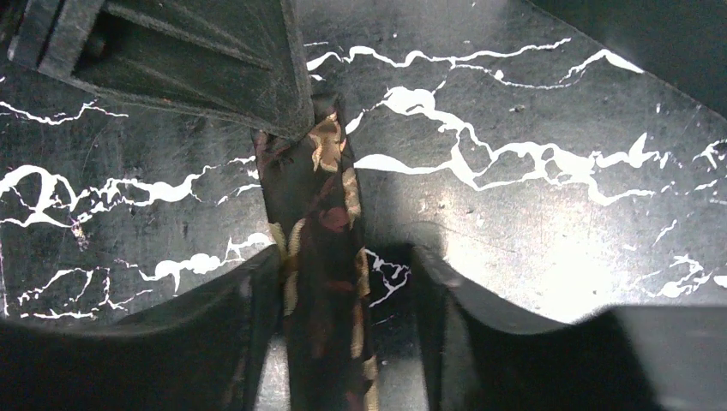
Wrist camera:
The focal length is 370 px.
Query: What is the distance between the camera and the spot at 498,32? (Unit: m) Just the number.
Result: 0.15
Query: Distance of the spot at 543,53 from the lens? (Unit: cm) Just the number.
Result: 15
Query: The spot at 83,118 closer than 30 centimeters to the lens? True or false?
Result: True.
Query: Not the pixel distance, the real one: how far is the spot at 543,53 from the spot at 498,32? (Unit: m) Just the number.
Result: 0.02
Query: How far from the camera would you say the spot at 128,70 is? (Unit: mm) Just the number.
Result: 96
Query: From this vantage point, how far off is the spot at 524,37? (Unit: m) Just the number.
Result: 0.15
